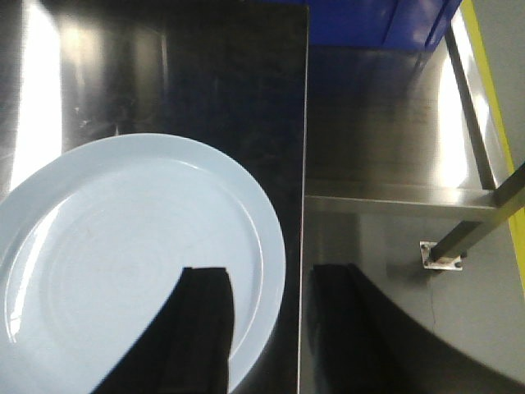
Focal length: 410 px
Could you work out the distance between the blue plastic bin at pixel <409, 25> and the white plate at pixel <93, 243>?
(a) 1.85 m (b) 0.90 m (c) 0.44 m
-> b
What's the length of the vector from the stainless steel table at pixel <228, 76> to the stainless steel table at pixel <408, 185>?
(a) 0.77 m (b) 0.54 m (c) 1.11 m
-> b
